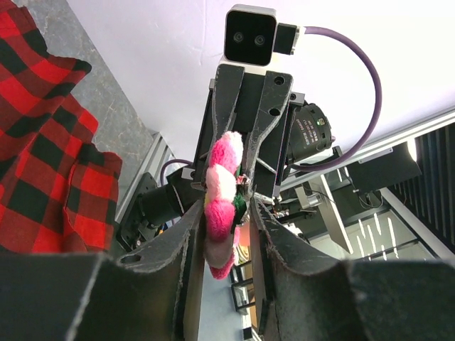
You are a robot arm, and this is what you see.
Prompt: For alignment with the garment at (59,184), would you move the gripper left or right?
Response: left

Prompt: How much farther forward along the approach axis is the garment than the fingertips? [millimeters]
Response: ~124 mm

